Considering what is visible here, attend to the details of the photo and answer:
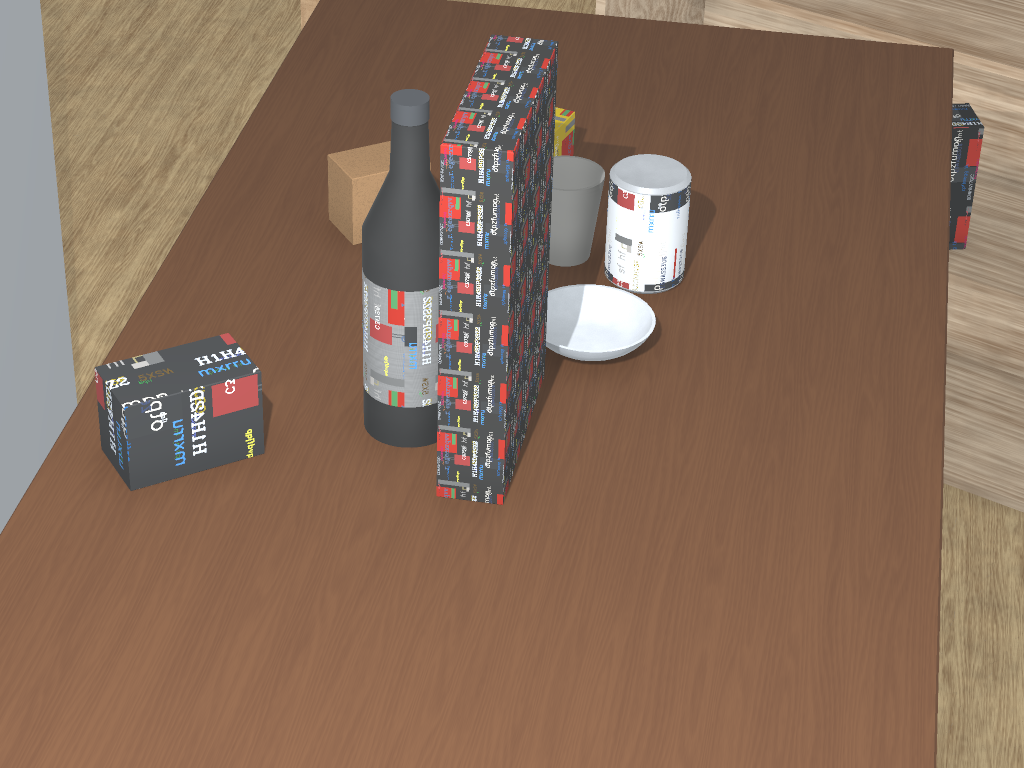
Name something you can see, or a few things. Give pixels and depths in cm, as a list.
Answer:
- bowl (596, 322): 206.0 cm

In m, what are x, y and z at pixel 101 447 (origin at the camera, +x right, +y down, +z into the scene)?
(-0.336, 0.052, 1.878)

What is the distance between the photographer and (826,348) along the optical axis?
2.04 meters

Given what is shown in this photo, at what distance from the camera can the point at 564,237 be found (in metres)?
2.13

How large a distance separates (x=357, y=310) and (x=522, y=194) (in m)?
0.39

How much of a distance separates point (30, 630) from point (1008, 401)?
207.4cm

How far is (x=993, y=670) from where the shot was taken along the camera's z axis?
294.1 cm

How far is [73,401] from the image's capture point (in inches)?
120.37

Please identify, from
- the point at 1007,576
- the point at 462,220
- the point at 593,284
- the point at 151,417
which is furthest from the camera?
the point at 1007,576

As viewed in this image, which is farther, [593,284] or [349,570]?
[593,284]

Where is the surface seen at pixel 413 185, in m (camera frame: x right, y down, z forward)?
(-0.077, -0.154, 1.784)

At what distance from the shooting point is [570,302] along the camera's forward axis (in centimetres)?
206.6

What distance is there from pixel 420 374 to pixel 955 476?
158.8cm

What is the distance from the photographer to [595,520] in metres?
1.82

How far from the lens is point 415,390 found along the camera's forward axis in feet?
6.12

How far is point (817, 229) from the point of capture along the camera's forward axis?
2.22 m

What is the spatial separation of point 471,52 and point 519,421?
0.78 metres

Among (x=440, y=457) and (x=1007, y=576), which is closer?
(x=440, y=457)
